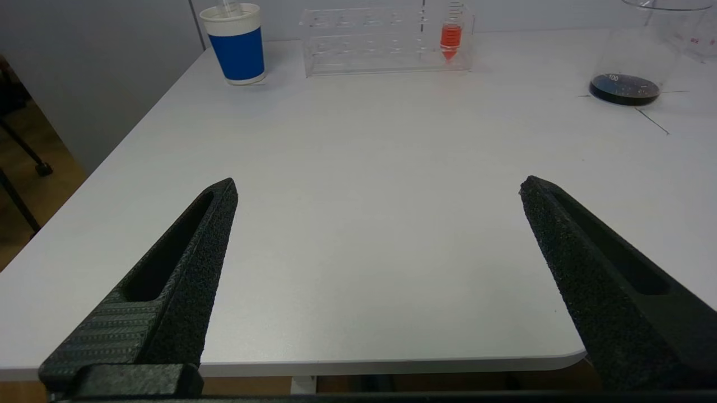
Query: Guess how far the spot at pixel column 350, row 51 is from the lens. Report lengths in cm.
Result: 54 centimetres
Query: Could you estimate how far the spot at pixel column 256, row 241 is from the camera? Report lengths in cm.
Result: 29 centimetres
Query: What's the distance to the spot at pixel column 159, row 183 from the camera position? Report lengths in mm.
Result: 358 millimetres
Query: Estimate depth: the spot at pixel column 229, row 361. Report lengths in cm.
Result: 22 centimetres
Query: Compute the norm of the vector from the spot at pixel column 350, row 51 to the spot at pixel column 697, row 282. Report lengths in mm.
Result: 472 millimetres
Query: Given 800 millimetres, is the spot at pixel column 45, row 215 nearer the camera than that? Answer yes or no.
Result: no
